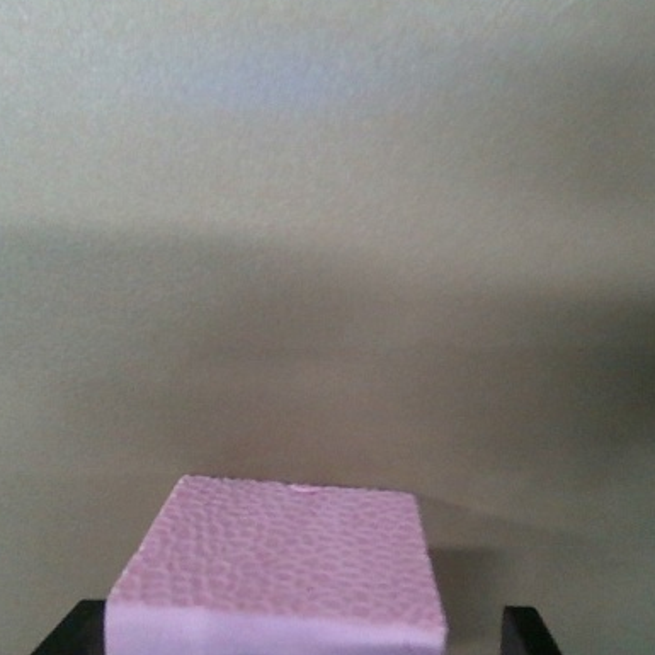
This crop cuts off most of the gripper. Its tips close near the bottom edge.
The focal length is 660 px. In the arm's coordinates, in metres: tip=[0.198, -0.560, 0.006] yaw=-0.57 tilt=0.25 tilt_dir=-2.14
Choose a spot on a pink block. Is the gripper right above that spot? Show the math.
Pink block: at (278, 552)
Going straight down, the gripper lands at: (312, 598)
Error right in the picture ≈ -0.003 m
Error up in the picture ≈ 0.038 m
Picture right, in the arm's axes = (cos(yaw), sin(yaw)) = (cos(-0.57), sin(-0.57)) = (0.842, -0.540)
Picture up, in the arm's axes = (-sin(yaw), cos(yaw)) = (0.540, 0.842)
Move = error right × picture right + error up × picture up = -0.003 × (0.842, -0.540) + 0.038 × (0.540, 0.842) = (0.018, 0.034) m
Goal = tip + move = (0.198, -0.560) + (0.018, 0.034) = (0.216, -0.526) m
Length of the move = √(0.018² + 0.034²) = 0.038 m
Lined up (within 0.02 m)? 0.038 ≥ 0.02, so no
